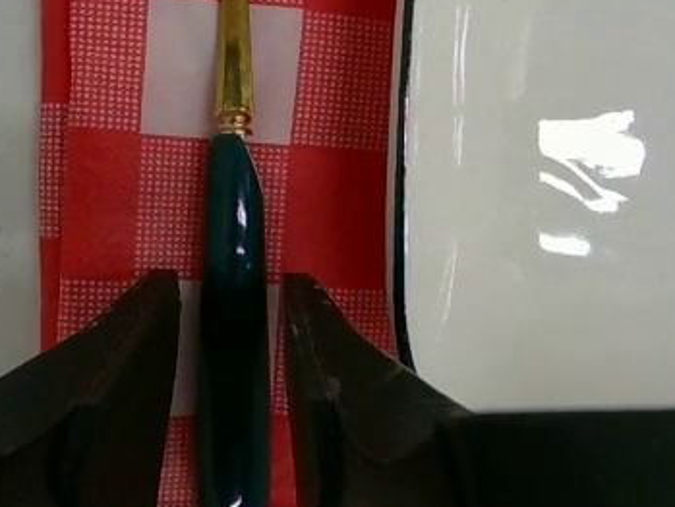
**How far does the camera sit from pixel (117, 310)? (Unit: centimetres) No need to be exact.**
12 cm.

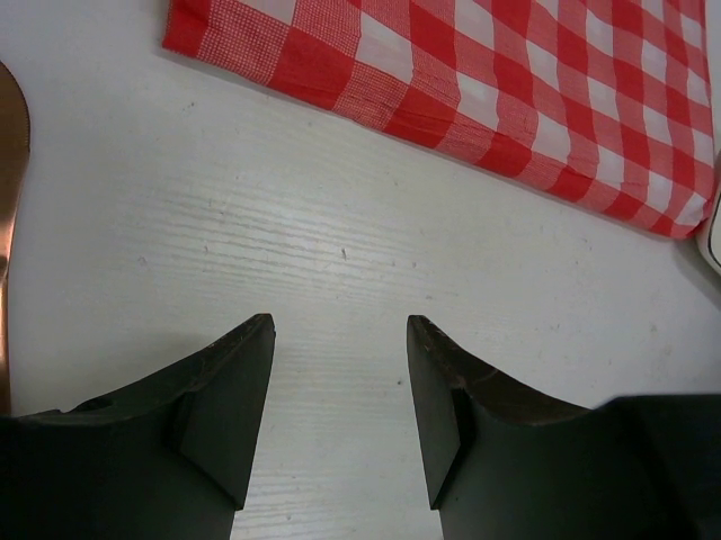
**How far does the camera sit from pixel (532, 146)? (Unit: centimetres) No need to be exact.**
27 cm.

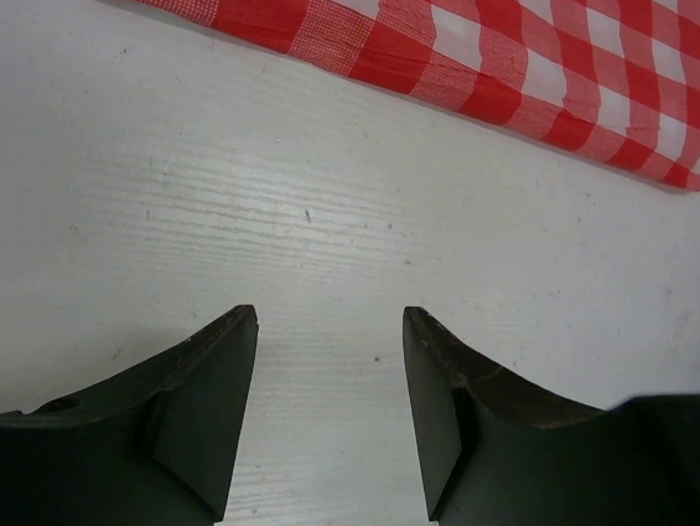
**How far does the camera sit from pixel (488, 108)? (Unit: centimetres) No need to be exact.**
26 cm.

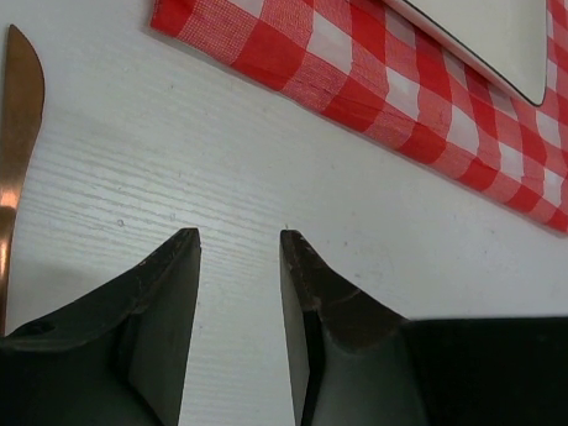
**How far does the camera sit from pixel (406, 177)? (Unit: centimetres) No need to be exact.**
32 cm.

